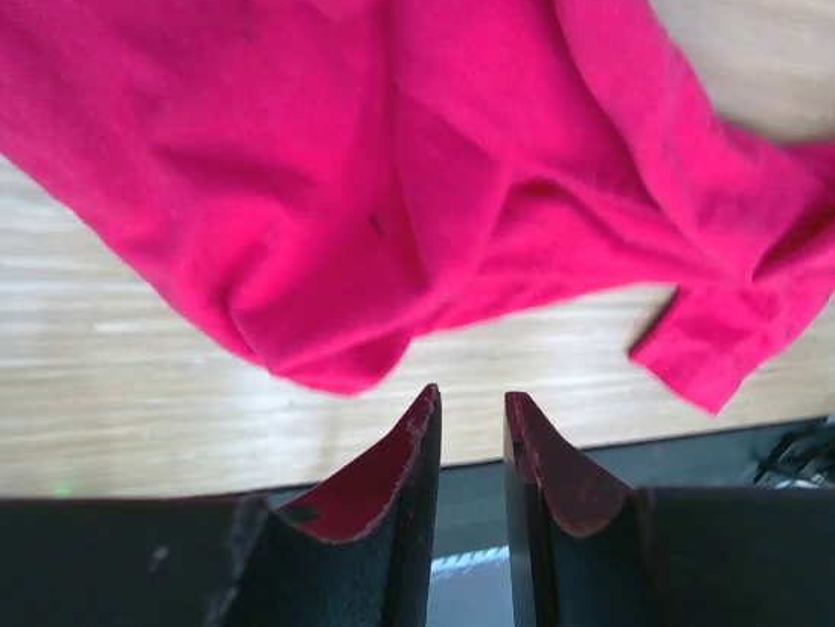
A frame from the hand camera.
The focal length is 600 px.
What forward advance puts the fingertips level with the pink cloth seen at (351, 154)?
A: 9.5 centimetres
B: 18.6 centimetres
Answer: A
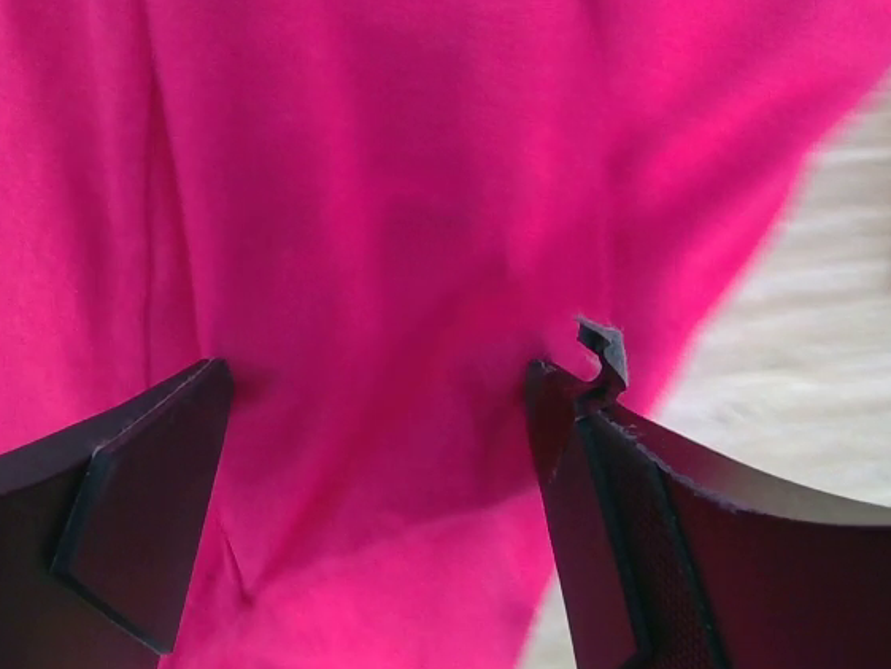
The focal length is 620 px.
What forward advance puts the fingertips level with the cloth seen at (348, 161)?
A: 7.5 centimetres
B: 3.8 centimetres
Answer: B
